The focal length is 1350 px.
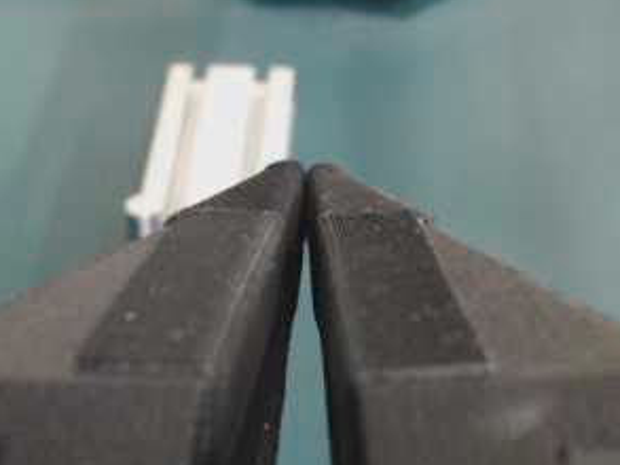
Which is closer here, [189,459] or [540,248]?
[189,459]

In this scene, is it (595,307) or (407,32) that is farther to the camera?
(407,32)

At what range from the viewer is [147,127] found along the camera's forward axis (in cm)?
67.7

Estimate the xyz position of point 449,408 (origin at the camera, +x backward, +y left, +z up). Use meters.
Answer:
(-0.093, -0.010, -0.012)

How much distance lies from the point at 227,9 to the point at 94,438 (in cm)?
71.2

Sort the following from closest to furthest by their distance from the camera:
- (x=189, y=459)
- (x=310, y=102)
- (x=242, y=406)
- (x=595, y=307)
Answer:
(x=189, y=459) < (x=242, y=406) < (x=595, y=307) < (x=310, y=102)

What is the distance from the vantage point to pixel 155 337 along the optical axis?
10.5 centimetres

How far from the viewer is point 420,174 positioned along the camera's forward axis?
0.644 m

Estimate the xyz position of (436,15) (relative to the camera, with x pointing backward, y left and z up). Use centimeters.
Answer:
(-78.2, -7.4, 12.7)

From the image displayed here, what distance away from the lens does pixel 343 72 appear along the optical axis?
2.383ft

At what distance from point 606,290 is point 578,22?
0.840ft

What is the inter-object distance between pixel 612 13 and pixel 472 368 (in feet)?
2.371

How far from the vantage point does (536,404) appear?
93mm

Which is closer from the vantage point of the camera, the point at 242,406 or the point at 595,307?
the point at 242,406

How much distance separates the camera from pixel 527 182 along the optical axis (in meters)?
0.639

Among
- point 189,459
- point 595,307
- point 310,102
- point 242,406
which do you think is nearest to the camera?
point 189,459

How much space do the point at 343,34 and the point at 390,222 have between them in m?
0.637

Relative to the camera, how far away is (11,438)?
3.58 inches

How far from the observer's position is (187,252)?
0.126 meters

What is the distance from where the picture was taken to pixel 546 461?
9.0 cm

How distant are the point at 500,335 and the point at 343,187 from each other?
50 millimetres

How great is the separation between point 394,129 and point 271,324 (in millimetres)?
543

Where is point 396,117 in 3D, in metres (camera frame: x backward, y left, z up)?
(-0.688, -0.044, 0.059)
